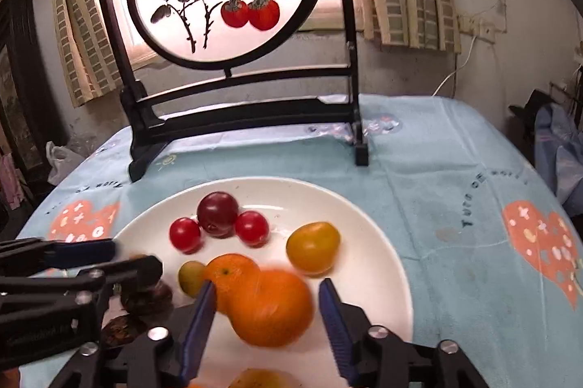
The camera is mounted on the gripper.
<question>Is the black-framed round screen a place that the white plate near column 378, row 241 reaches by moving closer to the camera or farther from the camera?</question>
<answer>farther</answer>
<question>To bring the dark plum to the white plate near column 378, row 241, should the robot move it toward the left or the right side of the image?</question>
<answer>right</answer>
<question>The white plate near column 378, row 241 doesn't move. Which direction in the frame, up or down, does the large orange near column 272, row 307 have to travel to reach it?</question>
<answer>up</answer>
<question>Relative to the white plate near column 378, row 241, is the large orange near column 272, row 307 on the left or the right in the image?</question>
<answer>left</answer>
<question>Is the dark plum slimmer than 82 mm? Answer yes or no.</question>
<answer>Yes</answer>
